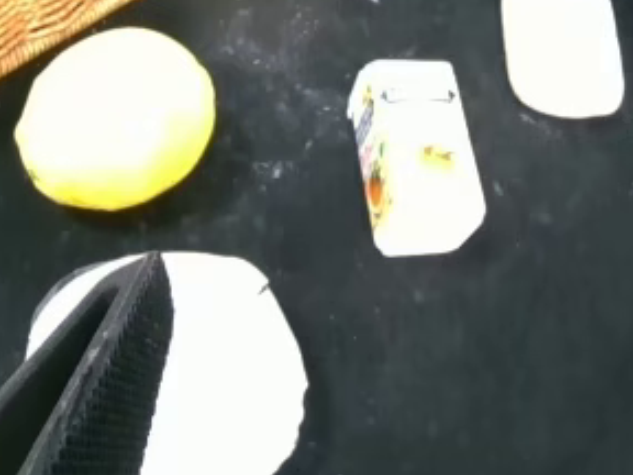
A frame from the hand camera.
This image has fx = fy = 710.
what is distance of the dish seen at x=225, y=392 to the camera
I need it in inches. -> 10.4
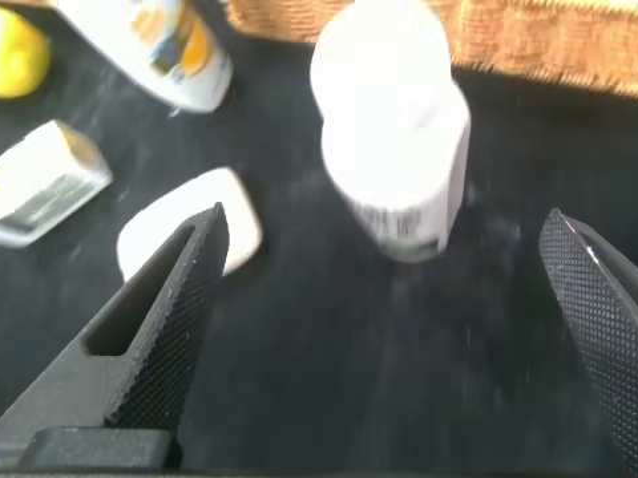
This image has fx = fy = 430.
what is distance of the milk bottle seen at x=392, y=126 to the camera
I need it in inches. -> 5.3
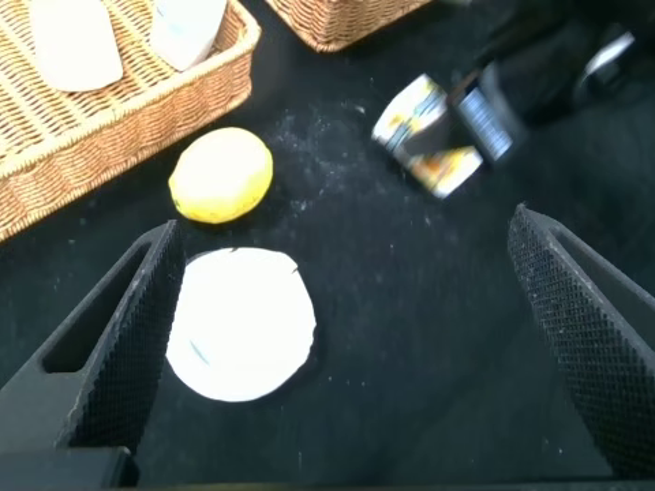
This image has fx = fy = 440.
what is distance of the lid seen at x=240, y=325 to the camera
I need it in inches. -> 11.8
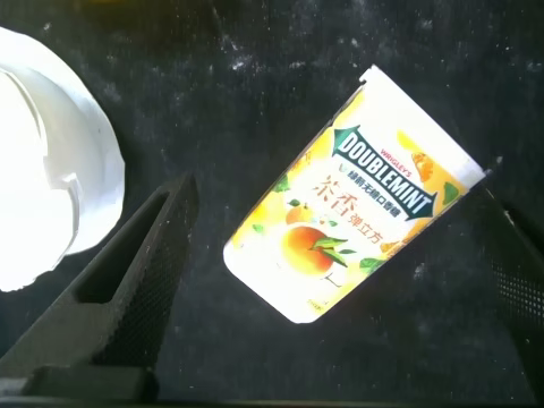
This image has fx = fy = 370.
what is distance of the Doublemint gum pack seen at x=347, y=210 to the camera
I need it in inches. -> 4.2
